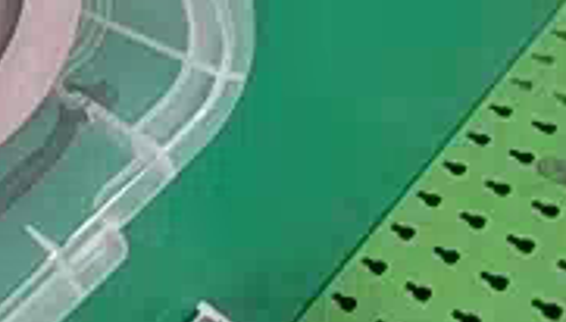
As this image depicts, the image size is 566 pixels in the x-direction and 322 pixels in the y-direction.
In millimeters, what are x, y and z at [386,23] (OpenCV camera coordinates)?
(84, -115, 576)

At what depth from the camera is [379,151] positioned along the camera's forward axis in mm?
662

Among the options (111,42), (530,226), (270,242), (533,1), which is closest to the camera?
(111,42)

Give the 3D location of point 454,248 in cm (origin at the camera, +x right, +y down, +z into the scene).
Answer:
(16.6, 8.5, 69.5)

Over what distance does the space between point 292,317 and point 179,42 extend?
484 millimetres

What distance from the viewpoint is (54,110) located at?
0.230 metres

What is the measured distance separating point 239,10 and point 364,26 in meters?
0.360

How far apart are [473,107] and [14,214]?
2.215ft

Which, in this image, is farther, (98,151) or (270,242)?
(270,242)

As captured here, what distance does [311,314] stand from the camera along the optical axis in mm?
673

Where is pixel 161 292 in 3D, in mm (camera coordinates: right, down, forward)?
(-87, 93, 477)

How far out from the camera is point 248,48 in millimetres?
214

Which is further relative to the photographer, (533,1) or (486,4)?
(533,1)

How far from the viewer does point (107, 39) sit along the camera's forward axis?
235mm

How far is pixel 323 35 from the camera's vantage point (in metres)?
0.510

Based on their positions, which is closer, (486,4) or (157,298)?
(157,298)

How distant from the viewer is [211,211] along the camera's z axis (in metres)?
0.483

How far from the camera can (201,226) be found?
1.585 feet

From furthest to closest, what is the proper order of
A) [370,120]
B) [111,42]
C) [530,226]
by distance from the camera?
[530,226] > [370,120] > [111,42]

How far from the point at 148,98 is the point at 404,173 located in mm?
537

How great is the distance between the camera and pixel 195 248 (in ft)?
1.601

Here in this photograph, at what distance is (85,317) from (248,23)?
0.280m

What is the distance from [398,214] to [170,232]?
0.336 metres
